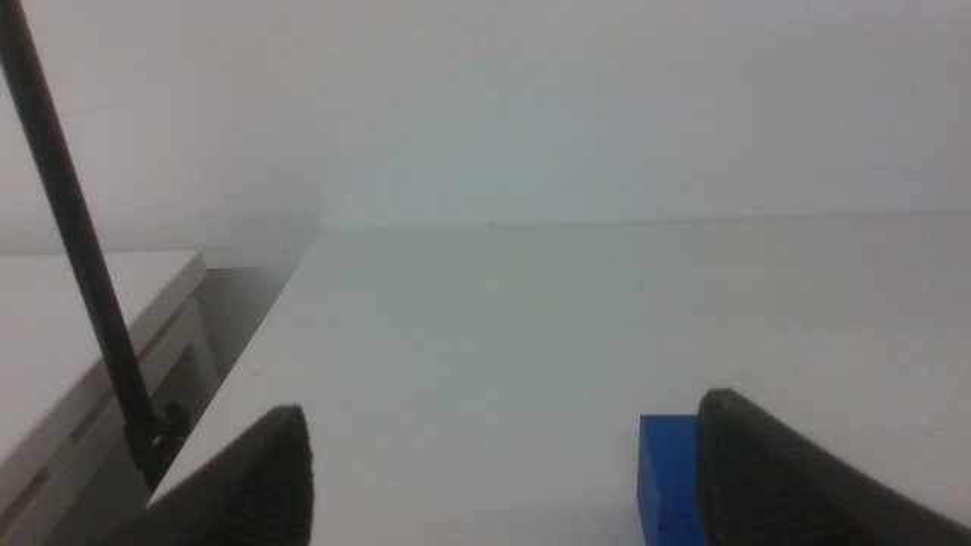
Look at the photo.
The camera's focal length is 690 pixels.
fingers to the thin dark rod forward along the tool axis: 0.289 metres
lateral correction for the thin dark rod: Left: 0.252 metres
